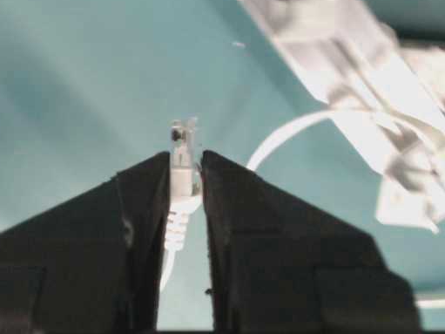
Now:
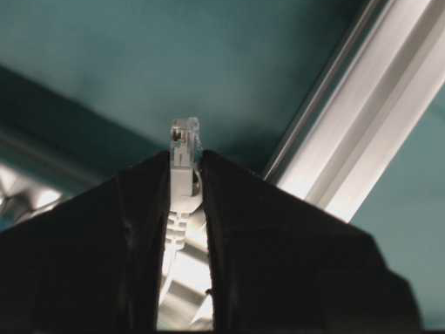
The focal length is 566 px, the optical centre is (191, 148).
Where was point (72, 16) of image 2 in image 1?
out of view
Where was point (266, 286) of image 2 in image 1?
on the gripper
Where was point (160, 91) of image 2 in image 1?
out of view
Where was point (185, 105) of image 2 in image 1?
out of view
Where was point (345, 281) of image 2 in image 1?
on the gripper
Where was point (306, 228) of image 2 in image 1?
on the gripper
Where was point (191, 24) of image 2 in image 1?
out of view
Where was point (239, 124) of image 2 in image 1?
out of view
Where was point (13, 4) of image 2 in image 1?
out of view
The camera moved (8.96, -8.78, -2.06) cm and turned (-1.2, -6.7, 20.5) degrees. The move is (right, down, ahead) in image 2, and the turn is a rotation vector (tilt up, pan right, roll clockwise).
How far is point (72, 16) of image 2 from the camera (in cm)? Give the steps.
Match in image 1: out of view, so can't triangulate
Estimated depth ≈ 21.7 cm
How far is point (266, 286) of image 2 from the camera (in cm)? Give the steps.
Match in image 1: it moves with the camera, so can't triangulate
Estimated depth ≈ 7.5 cm
